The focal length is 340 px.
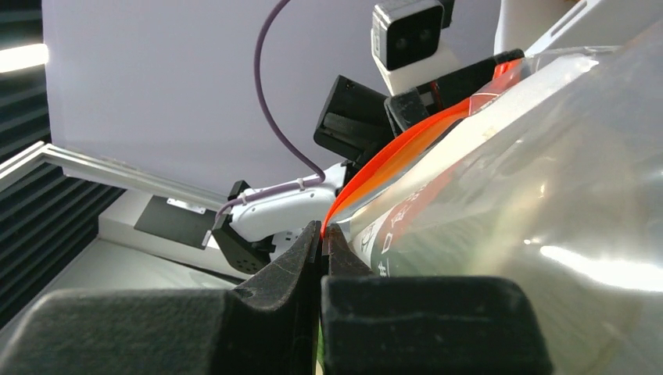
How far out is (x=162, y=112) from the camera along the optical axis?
750mm

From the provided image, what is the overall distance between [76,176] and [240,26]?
0.590 meters

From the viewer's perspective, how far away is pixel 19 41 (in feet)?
7.243

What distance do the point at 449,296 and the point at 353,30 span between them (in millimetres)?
639

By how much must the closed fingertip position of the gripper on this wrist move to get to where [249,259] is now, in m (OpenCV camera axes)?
(-0.122, 0.088, 0.339)

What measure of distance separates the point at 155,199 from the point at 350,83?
93.6cm

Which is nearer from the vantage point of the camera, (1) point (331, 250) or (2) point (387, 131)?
(1) point (331, 250)

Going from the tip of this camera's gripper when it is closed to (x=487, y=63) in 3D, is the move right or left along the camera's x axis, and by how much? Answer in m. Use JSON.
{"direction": "right", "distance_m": 0.111}

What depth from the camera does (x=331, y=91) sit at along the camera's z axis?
30.9 centimetres

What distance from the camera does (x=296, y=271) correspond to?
0.089 meters

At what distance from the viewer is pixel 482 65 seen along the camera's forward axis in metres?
0.236

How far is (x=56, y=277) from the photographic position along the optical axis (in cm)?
307.7

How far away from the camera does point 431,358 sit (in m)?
0.030

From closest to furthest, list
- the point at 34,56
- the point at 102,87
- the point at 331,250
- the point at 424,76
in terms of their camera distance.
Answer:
the point at 331,250 < the point at 424,76 < the point at 102,87 < the point at 34,56

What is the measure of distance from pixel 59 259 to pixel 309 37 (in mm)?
3641

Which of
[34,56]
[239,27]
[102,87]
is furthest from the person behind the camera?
[34,56]

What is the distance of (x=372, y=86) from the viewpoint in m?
0.658

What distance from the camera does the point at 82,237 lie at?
3313 millimetres

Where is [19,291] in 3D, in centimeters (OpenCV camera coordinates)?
(-260.2, 86.7, 275.1)

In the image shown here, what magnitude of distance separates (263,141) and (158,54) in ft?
0.887

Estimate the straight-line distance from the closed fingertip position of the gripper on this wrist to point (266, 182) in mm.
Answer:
700

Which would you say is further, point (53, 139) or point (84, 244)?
point (84, 244)

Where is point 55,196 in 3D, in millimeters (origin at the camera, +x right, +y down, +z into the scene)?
(-2425, 90, 2878)

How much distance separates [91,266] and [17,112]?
158.2 centimetres

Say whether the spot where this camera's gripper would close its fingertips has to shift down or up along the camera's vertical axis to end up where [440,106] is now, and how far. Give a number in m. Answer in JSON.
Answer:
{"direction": "up", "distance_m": 0.074}

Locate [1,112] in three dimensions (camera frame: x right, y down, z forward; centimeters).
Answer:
(-225.2, -49.5, 225.0)

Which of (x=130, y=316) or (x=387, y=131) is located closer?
(x=130, y=316)
